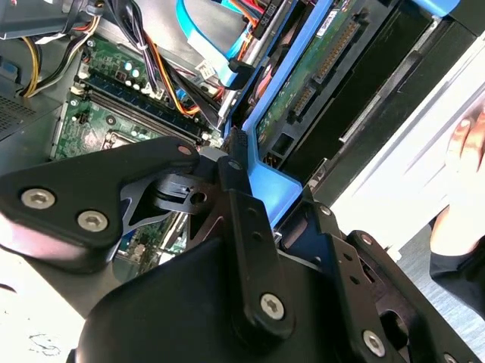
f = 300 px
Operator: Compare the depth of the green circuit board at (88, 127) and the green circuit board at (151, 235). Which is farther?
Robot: The green circuit board at (151, 235).
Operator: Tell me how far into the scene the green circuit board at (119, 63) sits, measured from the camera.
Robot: Roughly 321 mm.
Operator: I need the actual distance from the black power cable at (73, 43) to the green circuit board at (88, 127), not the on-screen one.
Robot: Roughly 95 mm.
